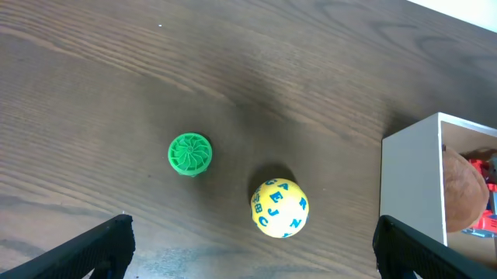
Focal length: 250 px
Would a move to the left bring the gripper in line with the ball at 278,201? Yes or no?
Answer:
no
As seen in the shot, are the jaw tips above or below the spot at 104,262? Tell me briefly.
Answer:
In the shot, the jaw tips are above the spot at 104,262.
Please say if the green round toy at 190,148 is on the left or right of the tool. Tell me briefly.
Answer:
The green round toy at 190,148? left.
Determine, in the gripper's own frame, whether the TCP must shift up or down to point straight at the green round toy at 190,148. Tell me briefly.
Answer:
You'd move down.
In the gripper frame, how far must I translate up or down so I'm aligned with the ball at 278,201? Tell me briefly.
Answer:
It's 4.0 inches down.
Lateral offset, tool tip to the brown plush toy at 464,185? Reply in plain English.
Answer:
9.7 inches right to line up with the brown plush toy at 464,185.
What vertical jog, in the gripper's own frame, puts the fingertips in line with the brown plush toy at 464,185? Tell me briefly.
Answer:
It's 4.0 inches down.
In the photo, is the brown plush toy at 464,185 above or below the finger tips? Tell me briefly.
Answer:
In the photo, the brown plush toy at 464,185 is above the finger tips.
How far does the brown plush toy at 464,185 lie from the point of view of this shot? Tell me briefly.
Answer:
Looks like 11.3 inches.
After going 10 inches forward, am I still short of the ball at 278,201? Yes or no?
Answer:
no
